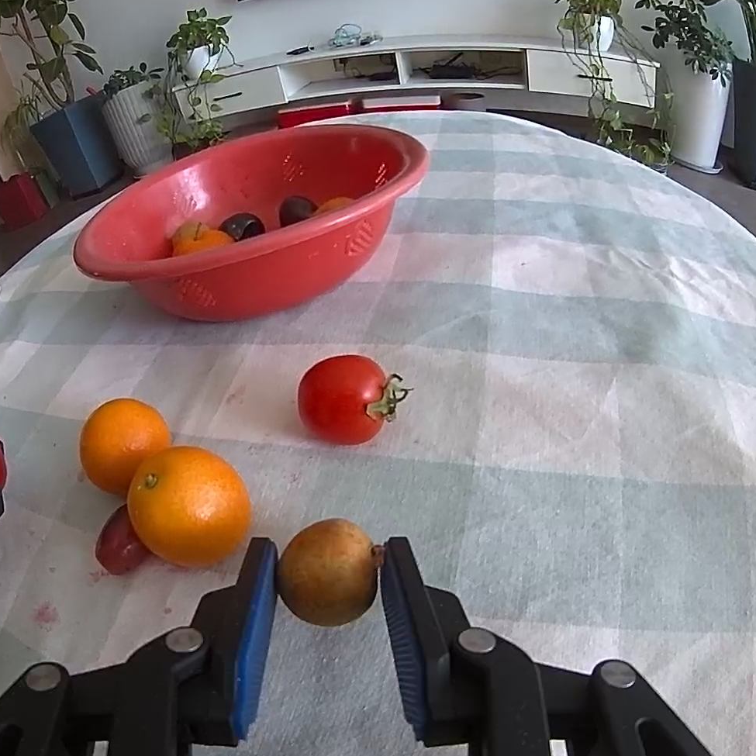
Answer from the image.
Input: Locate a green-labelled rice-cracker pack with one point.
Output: Green-labelled rice-cracker pack not found.
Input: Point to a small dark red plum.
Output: (119,542)
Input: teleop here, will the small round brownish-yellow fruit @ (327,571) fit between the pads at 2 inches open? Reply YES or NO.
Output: YES.
